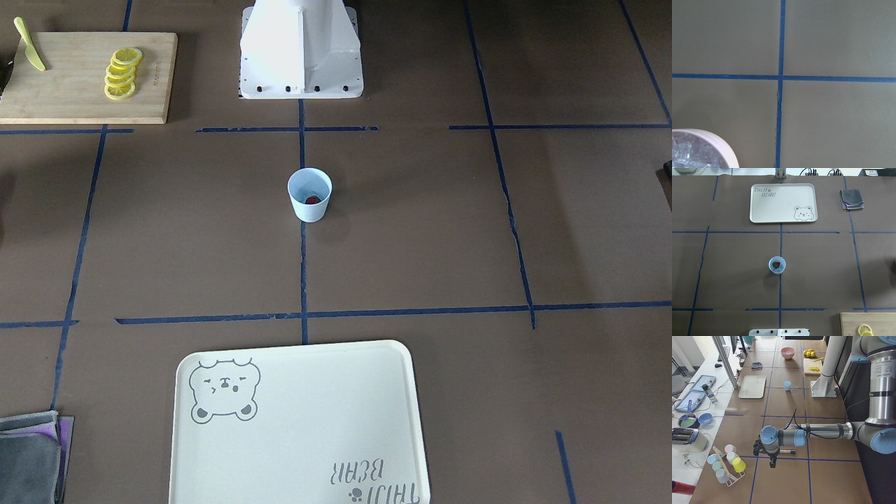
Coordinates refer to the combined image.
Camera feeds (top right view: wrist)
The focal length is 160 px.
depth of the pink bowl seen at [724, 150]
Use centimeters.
27.1cm
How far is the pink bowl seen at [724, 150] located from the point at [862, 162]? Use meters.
0.270m
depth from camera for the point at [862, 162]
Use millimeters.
328mm
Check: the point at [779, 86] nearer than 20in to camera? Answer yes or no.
Yes
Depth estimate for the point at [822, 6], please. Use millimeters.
346mm
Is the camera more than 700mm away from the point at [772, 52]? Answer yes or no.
No
